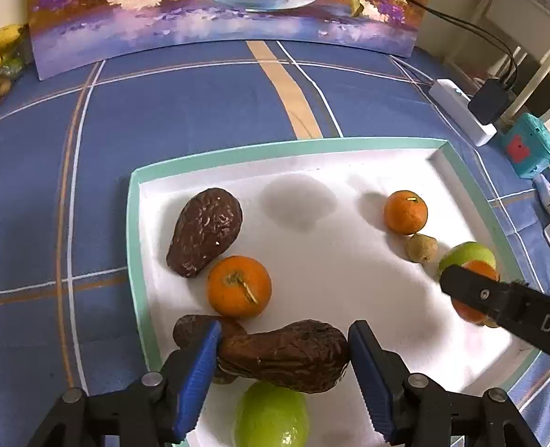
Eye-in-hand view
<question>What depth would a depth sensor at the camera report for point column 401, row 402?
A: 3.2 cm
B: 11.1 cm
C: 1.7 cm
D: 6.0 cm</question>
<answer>D</answer>
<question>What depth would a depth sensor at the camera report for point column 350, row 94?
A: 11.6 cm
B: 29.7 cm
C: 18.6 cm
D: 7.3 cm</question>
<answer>B</answer>
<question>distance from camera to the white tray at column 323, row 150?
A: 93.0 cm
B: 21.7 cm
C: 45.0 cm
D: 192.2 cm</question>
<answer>B</answer>
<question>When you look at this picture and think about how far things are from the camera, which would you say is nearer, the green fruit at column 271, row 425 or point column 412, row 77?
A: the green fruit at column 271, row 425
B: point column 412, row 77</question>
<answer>A</answer>
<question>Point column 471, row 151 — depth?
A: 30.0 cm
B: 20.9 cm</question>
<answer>A</answer>
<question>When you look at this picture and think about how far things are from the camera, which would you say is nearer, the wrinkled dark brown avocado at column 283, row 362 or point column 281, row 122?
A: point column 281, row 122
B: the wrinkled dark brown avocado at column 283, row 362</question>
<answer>B</answer>
